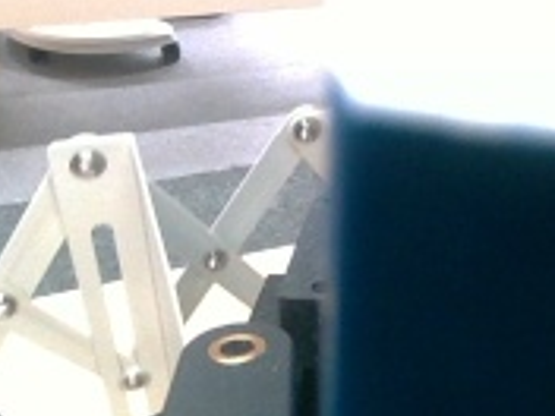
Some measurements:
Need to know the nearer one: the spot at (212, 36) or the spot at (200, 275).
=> The spot at (200, 275)
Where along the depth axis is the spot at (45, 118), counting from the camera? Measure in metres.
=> About 1.75 m
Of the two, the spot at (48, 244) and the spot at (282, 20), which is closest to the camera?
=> The spot at (48, 244)
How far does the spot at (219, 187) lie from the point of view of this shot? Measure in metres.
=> About 1.51 m
